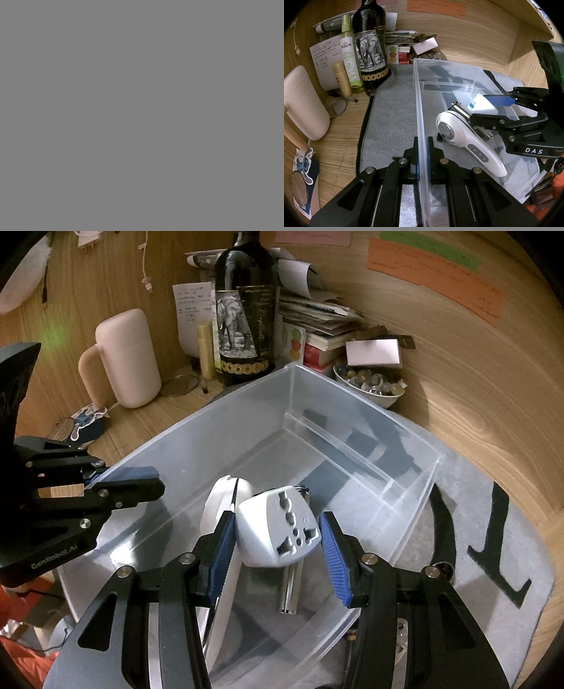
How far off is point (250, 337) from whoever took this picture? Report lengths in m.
approximately 0.215m
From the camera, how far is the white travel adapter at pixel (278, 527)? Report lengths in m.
approximately 0.098m
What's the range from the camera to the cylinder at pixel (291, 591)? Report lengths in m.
approximately 0.133m
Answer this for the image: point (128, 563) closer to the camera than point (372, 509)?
yes
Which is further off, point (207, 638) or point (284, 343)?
point (284, 343)
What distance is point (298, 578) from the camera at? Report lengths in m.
approximately 0.138m
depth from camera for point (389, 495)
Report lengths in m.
approximately 0.189m
